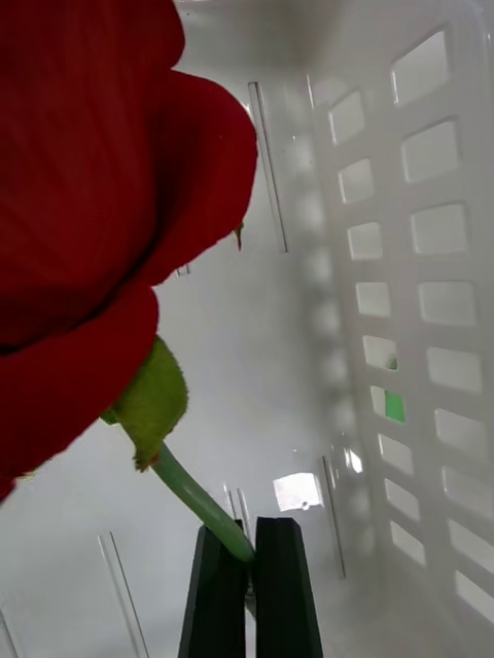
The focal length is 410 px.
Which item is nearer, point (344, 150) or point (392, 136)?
point (392, 136)

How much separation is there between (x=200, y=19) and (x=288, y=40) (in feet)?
0.125

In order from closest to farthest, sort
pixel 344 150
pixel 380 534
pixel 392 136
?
pixel 392 136
pixel 344 150
pixel 380 534

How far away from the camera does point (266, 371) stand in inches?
7.34

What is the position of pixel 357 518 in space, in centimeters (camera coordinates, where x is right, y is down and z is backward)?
(6.1, 9.9, -21.0)

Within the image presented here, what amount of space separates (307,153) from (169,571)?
0.656 ft

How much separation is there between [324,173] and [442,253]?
67mm

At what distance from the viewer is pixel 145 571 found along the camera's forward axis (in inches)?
7.16

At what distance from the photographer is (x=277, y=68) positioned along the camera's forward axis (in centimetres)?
17.1

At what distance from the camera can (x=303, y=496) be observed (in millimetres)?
200

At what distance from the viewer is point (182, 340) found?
17.4cm

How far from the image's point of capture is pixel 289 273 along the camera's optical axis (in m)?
0.184

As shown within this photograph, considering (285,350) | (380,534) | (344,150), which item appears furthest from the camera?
(380,534)

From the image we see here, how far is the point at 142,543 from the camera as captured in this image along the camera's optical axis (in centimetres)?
18.0

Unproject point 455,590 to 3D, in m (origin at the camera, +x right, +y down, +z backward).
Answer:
(0.093, 0.113, -0.173)

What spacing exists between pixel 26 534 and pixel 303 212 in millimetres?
181

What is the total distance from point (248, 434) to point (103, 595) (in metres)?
0.096

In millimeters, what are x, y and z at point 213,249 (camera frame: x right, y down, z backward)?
(-12, -35, -173)

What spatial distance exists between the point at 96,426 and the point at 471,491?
15.1 centimetres

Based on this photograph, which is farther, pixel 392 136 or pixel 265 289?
pixel 265 289

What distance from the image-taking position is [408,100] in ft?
0.442

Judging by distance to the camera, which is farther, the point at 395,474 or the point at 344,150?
the point at 395,474

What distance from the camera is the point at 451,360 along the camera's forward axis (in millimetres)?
145
